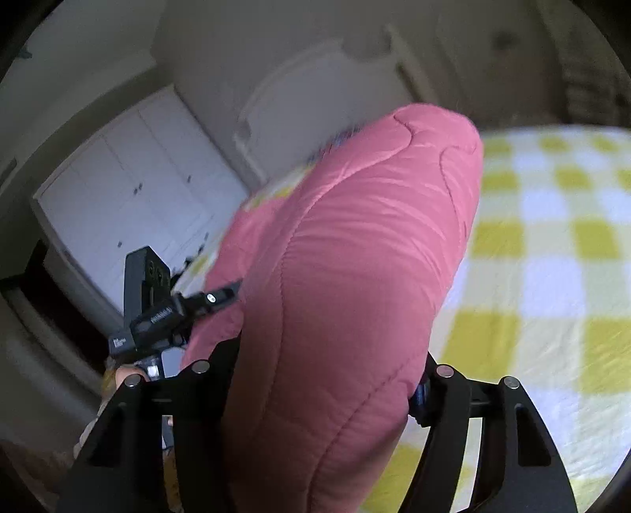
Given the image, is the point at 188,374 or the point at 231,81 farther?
the point at 231,81

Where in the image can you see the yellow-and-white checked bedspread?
[552, 277]

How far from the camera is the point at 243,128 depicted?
5.439 feet

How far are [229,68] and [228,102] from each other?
0.309 m

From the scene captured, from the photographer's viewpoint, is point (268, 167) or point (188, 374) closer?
point (188, 374)

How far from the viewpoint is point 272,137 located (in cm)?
156.9

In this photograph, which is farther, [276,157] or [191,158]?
[191,158]

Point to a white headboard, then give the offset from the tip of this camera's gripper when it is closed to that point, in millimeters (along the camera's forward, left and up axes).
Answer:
(299, 98), offset (1089, 95, 1007)

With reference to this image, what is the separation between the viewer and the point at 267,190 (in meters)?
0.675

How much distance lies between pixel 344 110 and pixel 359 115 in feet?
0.296

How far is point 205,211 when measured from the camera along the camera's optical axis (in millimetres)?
2163

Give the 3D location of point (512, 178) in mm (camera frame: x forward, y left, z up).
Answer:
(226, -258, 108)

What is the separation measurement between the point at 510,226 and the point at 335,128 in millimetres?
1300

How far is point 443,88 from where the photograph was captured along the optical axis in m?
0.773

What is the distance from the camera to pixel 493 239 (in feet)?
0.637

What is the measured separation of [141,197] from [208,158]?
76.4 cm

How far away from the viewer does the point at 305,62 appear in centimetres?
100.6

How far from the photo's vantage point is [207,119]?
1.832 m

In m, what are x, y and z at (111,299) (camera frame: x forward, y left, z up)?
(1.696, 1.951, -0.365)
